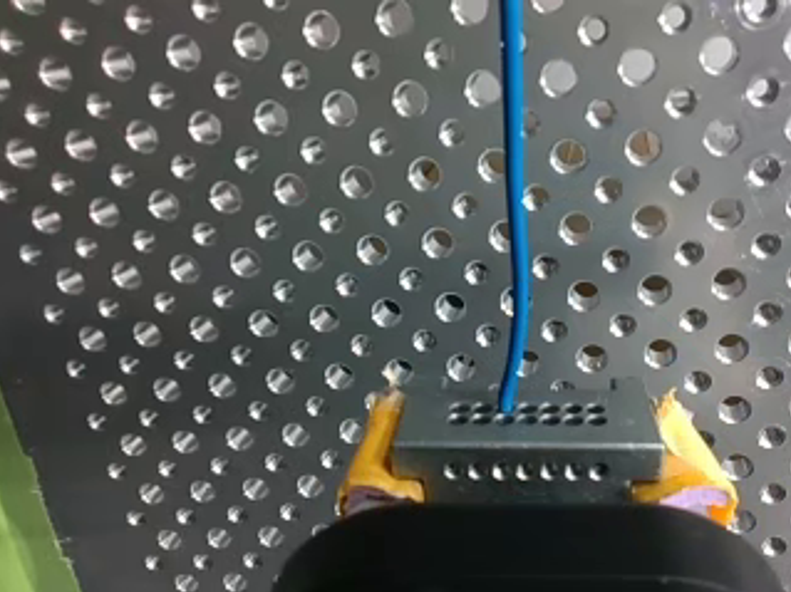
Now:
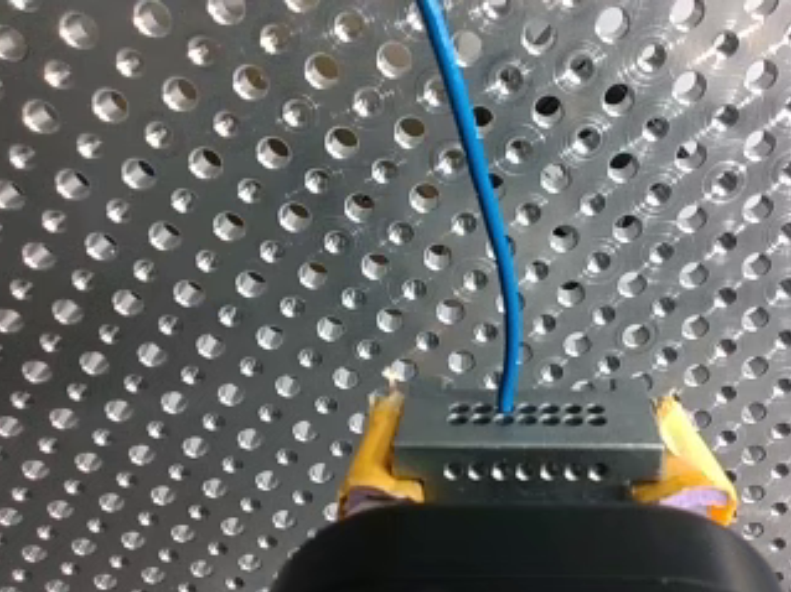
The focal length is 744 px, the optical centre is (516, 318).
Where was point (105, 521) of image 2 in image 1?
out of view
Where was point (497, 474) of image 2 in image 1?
moved
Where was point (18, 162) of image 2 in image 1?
[537, 271]
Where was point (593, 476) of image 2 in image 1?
moved
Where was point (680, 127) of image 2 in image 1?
out of view
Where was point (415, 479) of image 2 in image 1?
moved
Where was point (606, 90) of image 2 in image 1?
out of view
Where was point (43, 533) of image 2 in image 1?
out of view
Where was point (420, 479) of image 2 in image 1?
moved
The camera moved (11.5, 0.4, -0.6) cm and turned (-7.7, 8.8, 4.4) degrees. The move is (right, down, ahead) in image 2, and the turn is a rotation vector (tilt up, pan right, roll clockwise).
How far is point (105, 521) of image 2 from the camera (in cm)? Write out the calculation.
Same point in image 1: out of view, so can't triangulate
Depth by eye ≈ 28.7 cm
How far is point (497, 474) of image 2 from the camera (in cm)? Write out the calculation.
Same point in image 1: it moved, so can't triangulate
Depth by eye ≈ 11.4 cm
